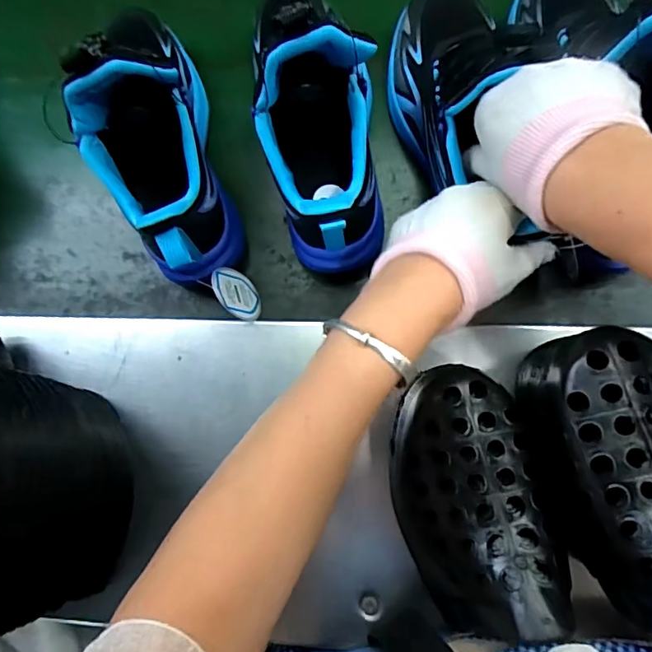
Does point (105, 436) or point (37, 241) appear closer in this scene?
point (105, 436)

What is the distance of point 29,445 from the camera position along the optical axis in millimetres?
289

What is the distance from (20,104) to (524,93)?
1.501 ft

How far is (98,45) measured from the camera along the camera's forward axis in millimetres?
314

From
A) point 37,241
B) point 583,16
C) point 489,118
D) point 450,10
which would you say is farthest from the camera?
point 37,241

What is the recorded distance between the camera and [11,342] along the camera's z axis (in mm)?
420

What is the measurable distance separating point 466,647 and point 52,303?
0.422 m

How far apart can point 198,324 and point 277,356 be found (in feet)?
0.232

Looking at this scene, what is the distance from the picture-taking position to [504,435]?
0.284 m

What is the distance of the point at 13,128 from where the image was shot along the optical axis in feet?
1.545

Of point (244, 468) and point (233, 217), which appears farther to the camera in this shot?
point (233, 217)

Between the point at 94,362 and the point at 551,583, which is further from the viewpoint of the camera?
the point at 94,362

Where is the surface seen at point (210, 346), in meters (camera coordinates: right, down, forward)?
(-0.094, 0.016, 0.404)

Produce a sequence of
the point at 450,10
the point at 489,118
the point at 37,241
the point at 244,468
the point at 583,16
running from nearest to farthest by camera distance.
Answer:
the point at 244,468, the point at 489,118, the point at 583,16, the point at 450,10, the point at 37,241

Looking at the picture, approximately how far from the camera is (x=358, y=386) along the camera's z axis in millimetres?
251

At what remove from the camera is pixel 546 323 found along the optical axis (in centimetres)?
40.6

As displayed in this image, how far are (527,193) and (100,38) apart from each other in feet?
0.908

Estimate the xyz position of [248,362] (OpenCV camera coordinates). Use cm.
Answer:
(-6.2, 2.9, 39.6)

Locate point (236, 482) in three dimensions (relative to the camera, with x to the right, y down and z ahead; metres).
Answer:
(-0.043, 0.076, 0.240)

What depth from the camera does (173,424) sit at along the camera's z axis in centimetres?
40.2

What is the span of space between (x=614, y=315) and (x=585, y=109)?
0.195 meters

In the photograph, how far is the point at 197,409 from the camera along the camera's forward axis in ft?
1.308

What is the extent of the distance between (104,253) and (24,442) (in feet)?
0.664
